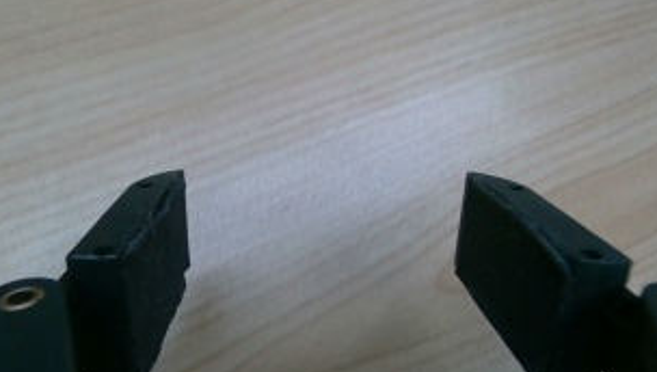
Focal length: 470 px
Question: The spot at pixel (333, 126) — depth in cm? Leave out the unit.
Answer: 14.3

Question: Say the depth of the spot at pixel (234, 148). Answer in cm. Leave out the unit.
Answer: 13.5

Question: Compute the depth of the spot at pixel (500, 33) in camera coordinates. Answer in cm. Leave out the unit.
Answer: 17.1

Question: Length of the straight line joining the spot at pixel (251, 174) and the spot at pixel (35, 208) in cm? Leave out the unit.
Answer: 5.9

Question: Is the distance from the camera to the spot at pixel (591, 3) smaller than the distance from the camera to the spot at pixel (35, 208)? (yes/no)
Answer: No.

